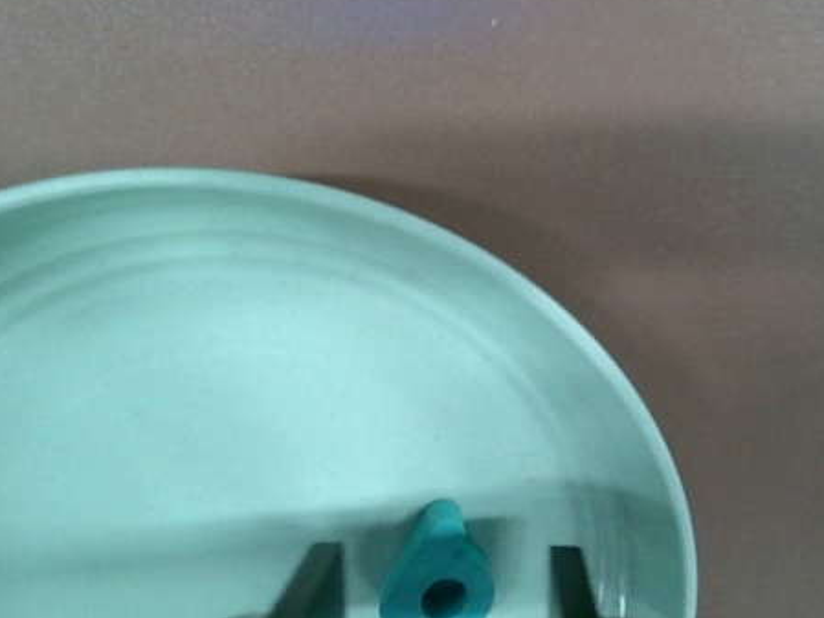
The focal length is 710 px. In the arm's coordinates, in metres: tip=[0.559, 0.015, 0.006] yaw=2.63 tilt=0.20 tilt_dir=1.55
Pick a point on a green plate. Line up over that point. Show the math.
Green plate: at (180, 364)
Going straight down, the gripper lands at: (449, 581)
Error right in the picture ~ -0.055 m
Error up in the picture ~ 0.054 m
Picture right, in the arm's axes = (cos(yaw), sin(yaw)) = (cos(2.63), sin(2.63)) = (-0.872, 0.490)
Picture up, in the arm's axes = (-sin(yaw), cos(yaw)) = (-0.490, -0.872)
Move = error right * picture right + error up * picture up = -0.055 * (-0.872, 0.490) + 0.054 * (-0.490, -0.872) = (0.022, -0.074) m
New position = tip + move = (0.559, 0.015) + (0.022, -0.074) = (0.581, -0.059) m
Length of the move = sqrt(0.022**2 + (-0.074)**2) = 0.077 m
Already lined up (within 0.02 m)? 0.077 >= 0.02, so no
